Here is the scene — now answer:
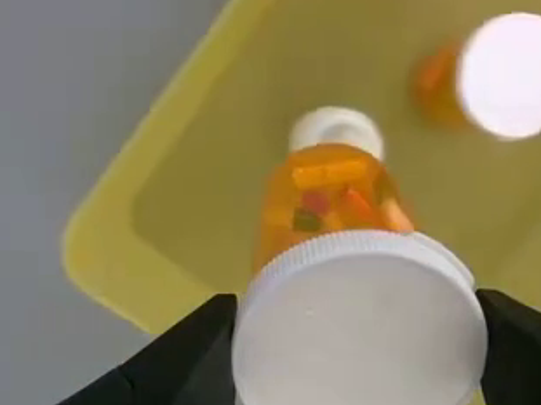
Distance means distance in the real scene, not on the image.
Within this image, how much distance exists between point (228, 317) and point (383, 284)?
0.027 metres

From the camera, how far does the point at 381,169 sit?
15.2 cm

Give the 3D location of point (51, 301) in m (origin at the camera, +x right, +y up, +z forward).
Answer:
(-0.107, -0.049, 0.286)

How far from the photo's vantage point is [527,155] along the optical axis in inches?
10.76

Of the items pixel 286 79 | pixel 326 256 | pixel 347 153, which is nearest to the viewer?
pixel 326 256

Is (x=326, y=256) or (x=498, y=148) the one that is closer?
(x=326, y=256)

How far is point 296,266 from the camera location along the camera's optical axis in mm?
97

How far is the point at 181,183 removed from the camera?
0.901 ft

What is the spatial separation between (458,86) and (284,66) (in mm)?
89

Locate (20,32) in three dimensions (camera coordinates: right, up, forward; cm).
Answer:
(-11.2, 7.6, 26.7)

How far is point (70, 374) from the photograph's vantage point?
0.292 metres

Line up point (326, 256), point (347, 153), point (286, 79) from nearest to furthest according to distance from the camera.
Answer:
point (326, 256) < point (347, 153) < point (286, 79)

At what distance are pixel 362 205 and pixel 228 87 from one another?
144 mm

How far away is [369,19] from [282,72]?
4.7 cm

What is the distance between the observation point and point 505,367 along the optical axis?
0.302 feet

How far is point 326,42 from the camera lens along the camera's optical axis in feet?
0.870

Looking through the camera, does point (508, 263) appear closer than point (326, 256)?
No

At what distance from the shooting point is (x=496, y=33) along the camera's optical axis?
8.01 inches

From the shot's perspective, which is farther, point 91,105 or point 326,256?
point 91,105

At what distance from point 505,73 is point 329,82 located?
86mm

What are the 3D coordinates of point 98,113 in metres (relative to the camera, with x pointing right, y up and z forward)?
(-0.079, 0.041, 0.272)

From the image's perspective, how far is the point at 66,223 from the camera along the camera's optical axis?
280 millimetres
